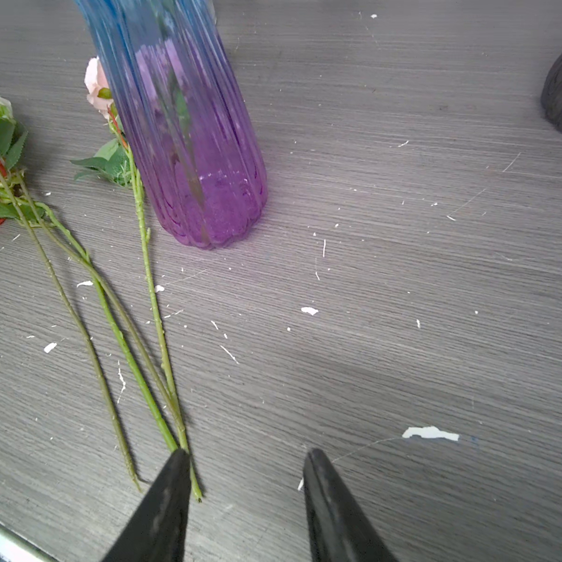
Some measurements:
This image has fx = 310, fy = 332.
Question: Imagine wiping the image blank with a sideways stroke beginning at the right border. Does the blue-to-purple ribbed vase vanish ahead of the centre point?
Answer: no

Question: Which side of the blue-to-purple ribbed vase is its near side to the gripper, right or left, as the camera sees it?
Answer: right

